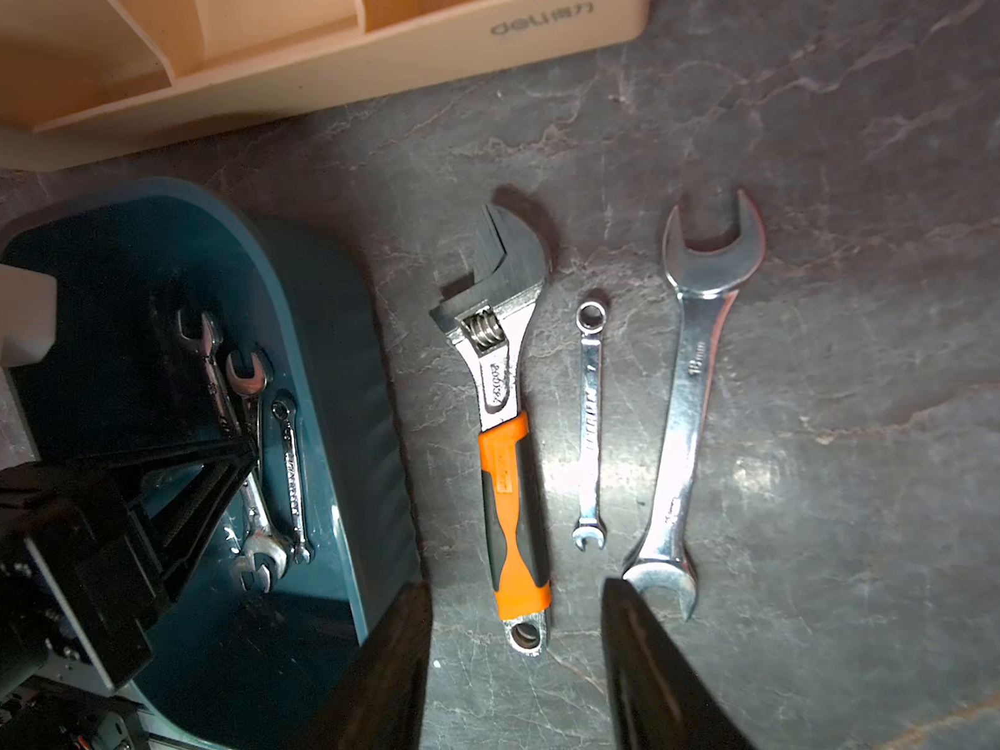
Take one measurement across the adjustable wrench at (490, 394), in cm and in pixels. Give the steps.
Real size ≈ 16.0 cm
Edge pixels: (489, 205), (491, 575)
Size in the image = √((491 − 489)² + (575 − 205)²) = 370 px
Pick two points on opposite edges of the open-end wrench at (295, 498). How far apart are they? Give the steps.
Real size ≈ 10.0 cm
Edge pixels: (280, 390), (305, 562)
Size in the image = √((305 − 280)² + (562 − 390)²) = 174 px
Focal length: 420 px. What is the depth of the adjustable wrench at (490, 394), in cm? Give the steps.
Depth = focal length × real size / size in the image = 420 × 16.0 / 370 = 18.2 cm
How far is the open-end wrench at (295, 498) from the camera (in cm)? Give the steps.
Depth = focal length × real size / size in the image = 420 × 10.0 / 174 = 24.1 cm
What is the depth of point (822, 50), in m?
0.14
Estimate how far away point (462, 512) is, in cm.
22.0
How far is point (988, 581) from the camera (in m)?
0.16
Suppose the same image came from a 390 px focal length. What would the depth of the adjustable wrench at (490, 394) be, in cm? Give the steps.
Depth = focal length × real size / size in the image = 390 × 16.0 / 370 = 16.9 cm
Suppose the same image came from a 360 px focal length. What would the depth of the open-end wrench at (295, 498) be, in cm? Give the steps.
Depth = focal length × real size / size in the image = 360 × 10.0 / 174 = 20.7 cm
